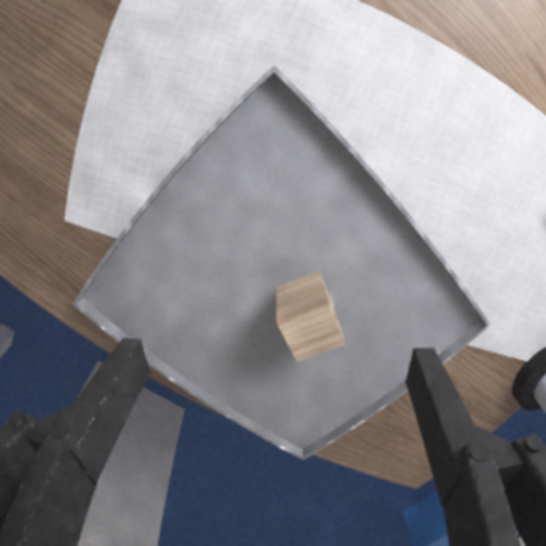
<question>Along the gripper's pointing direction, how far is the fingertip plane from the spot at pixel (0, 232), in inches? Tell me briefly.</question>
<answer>Around 5.3 inches to go.</answer>
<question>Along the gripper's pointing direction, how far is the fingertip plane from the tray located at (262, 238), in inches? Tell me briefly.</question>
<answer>Around 6.0 inches to go.</answer>
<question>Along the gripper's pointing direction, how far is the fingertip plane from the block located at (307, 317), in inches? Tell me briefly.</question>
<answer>Around 4.2 inches to go.</answer>
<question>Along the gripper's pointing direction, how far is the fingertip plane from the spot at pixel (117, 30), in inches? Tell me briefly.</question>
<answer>Around 5.9 inches to go.</answer>
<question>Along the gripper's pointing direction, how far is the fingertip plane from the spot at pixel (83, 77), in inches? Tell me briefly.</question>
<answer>Around 5.8 inches to go.</answer>
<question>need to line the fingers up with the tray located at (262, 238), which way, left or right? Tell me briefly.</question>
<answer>Left, I think.</answer>
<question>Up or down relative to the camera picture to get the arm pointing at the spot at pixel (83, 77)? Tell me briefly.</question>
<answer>Up, as the camera sees it.</answer>
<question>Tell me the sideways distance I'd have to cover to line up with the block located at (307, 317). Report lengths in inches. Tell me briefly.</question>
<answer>Roughly 0.4 inches right.</answer>
